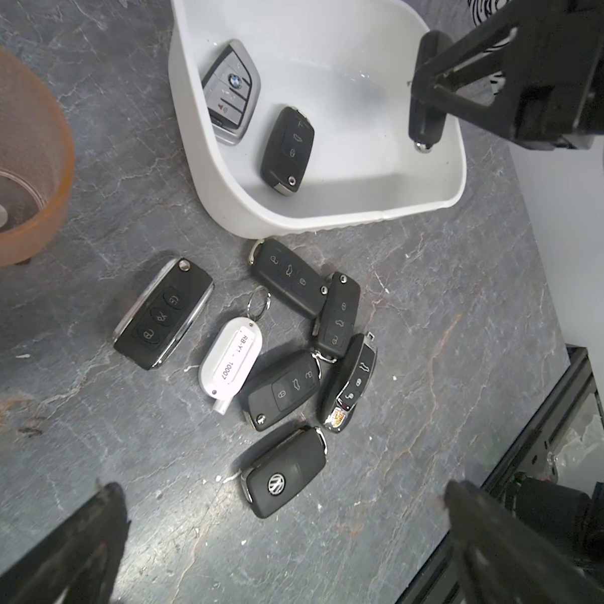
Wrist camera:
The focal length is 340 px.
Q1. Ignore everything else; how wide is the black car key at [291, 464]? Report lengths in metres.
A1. 0.035 metres

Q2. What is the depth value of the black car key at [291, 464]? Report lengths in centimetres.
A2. 23.3 centimetres

